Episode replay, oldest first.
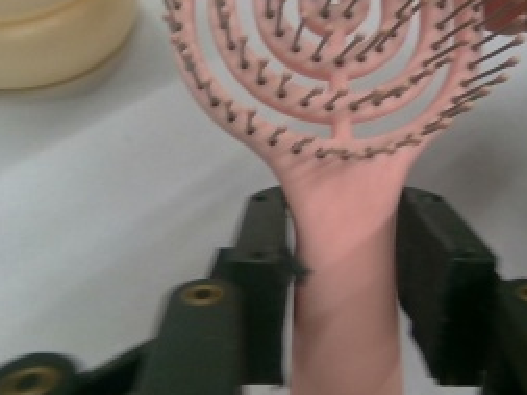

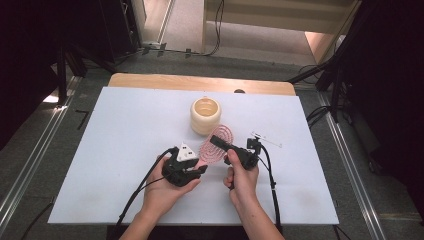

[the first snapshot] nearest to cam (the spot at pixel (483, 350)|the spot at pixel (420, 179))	the spot at pixel (483, 350)
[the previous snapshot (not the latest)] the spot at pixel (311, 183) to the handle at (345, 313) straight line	2.7 centimetres
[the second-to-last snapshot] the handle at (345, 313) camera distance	8.8 centimetres
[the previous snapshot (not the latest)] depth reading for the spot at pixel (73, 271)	16.3 centimetres
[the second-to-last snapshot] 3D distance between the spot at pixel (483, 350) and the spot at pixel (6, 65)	19.6 centimetres
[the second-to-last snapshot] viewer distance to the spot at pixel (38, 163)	18.7 centimetres
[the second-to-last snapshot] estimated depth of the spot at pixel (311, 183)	9.1 centimetres
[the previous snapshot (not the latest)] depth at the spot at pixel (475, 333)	7.2 centimetres
